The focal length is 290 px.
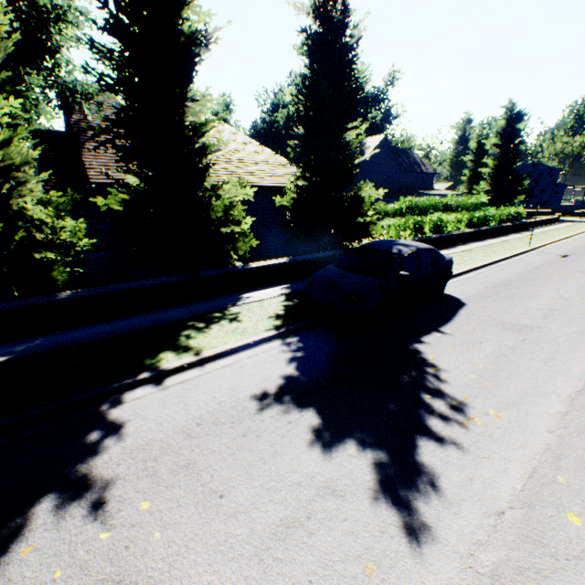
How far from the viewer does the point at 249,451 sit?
136 inches

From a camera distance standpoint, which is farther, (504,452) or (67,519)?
(504,452)

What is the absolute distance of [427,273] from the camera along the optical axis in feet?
25.1

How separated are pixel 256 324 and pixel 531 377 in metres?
5.14

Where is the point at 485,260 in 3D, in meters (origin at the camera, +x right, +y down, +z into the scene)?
(8.76, -1.47, 13.26)

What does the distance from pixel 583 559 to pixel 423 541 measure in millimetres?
1234

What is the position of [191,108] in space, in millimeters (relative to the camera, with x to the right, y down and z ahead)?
(-2968, -5411, 8594)

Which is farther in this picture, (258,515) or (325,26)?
(325,26)

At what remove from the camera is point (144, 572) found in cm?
233

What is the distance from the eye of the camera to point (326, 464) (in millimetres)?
3248

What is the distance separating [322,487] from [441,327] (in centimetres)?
493

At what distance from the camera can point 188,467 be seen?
325cm

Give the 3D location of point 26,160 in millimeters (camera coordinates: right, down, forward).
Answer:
(-6064, -3016, 6680)

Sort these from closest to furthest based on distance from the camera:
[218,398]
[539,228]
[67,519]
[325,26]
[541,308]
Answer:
1. [67,519]
2. [218,398]
3. [541,308]
4. [325,26]
5. [539,228]

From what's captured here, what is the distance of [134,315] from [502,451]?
25.2 feet

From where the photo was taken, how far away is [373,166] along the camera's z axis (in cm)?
4097

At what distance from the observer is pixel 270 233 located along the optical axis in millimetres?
14422

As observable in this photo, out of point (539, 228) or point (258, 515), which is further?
point (539, 228)

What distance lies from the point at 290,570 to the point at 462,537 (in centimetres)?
150

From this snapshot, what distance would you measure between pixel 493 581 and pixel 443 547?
350 mm

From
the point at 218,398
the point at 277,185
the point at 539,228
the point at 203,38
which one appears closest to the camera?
the point at 218,398

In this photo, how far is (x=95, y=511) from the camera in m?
2.80

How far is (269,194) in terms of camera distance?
1389cm
